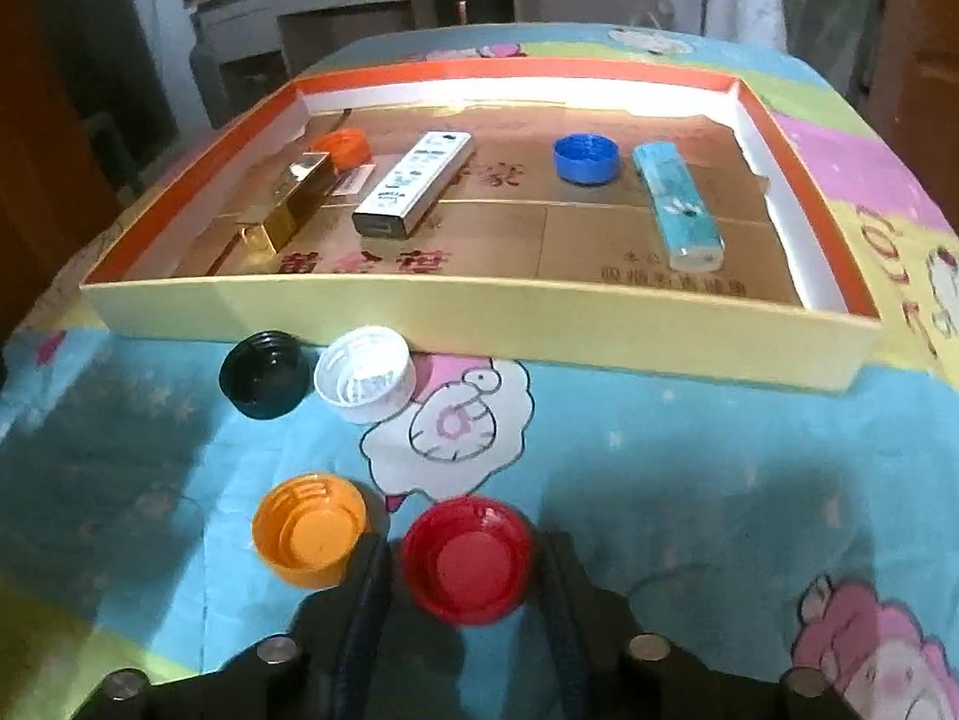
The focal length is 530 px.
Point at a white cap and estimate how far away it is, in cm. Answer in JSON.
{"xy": [364, 373], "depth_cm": 15.9}
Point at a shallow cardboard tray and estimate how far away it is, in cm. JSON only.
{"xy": [479, 321], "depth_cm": 15.5}
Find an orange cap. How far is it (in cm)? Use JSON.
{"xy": [309, 529], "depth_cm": 13.5}
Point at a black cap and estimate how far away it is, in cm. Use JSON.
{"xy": [264, 373], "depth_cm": 16.3}
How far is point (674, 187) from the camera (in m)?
0.19
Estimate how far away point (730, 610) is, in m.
0.11
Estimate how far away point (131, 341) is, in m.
0.20
